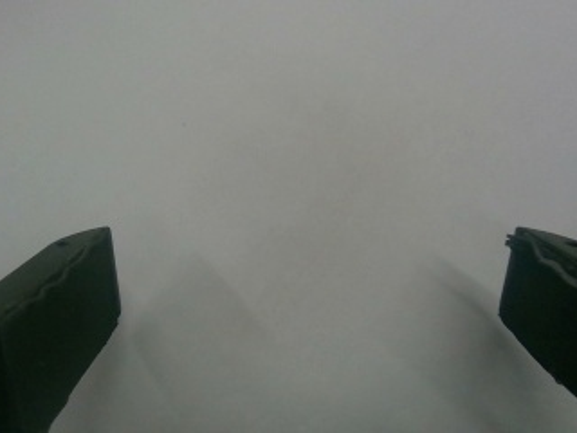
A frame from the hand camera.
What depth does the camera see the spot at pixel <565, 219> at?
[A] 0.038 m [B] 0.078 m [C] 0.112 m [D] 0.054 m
C
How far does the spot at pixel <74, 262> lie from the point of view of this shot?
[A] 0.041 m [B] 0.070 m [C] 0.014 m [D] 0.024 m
B
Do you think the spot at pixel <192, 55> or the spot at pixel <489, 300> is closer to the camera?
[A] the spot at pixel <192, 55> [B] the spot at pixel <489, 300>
B
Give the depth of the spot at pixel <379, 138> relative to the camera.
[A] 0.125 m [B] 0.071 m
A
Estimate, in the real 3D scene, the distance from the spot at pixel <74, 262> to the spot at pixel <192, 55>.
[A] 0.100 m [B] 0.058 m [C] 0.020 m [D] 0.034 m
A
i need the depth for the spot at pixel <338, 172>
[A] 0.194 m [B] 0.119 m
B
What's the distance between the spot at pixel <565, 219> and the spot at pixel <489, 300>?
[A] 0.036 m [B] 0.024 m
A
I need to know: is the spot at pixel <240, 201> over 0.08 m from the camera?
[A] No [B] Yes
B
